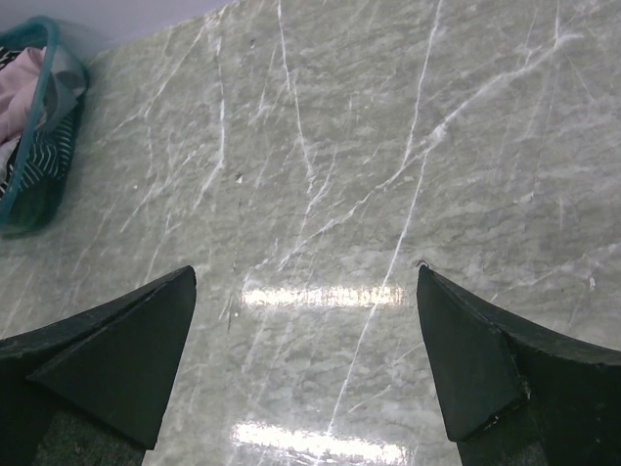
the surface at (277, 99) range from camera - 47.5 centimetres
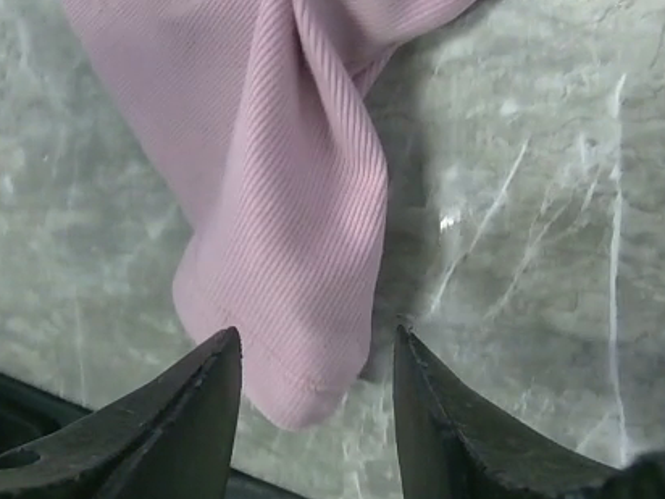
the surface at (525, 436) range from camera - 8.6 centimetres
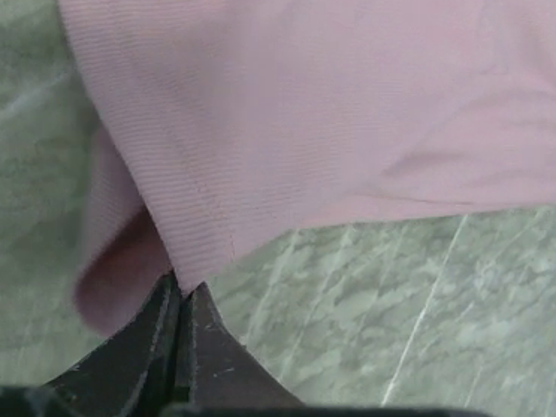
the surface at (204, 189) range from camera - 16.9 centimetres
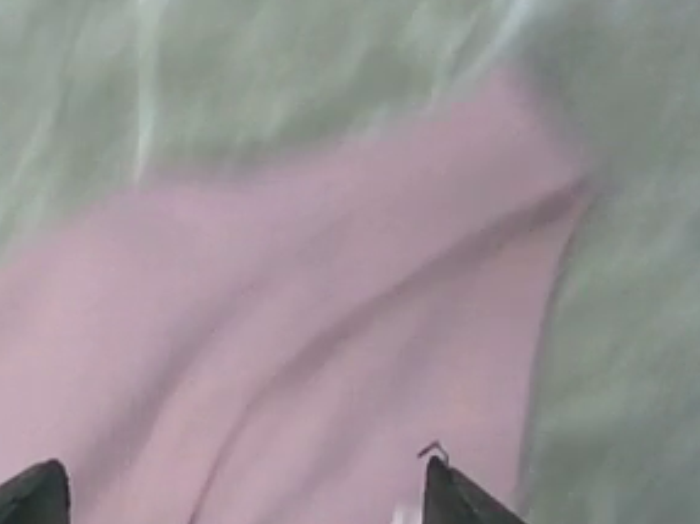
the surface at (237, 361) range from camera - 30.3 centimetres
